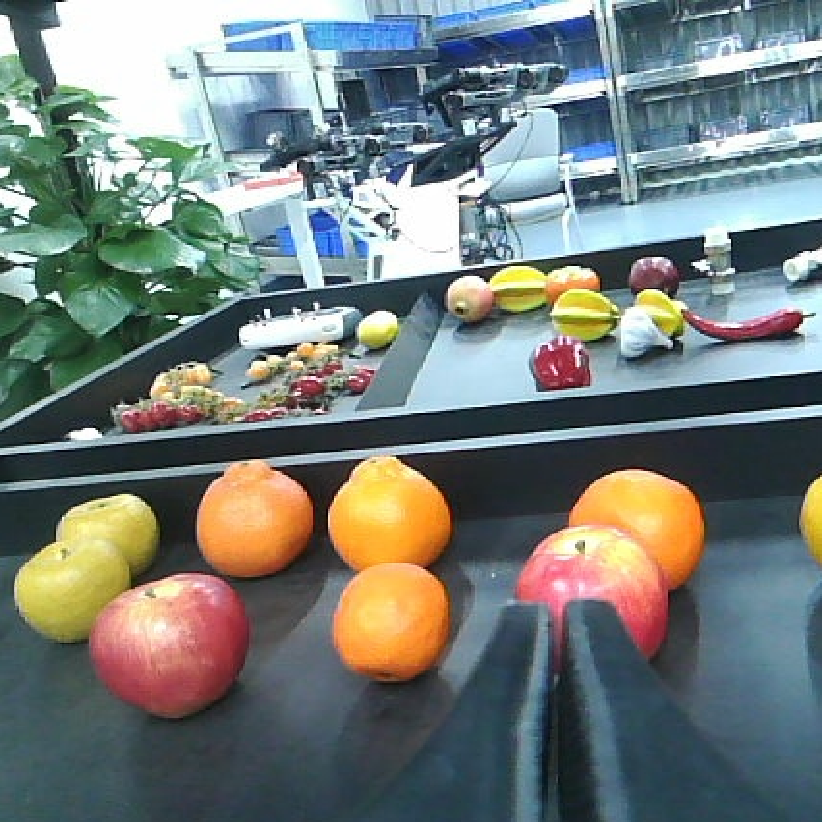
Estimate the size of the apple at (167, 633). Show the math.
Real size: about 9.0 cm
Endpoints: (151, 583), (194, 713)
Apparent size = sqrt((194 - 151)^2 + (713 - 583)^2) = 137 px
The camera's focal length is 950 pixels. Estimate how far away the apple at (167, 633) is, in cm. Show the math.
Depth = focal length * real size / apparent size = 950 * 9.0 / 137 = 62.4 cm
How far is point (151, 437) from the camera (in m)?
1.02
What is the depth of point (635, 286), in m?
1.43
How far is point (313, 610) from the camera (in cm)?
74.6
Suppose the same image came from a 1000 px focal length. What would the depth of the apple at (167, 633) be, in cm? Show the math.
Depth = focal length * real size / apparent size = 1000 * 9.0 / 137 = 65.7 cm
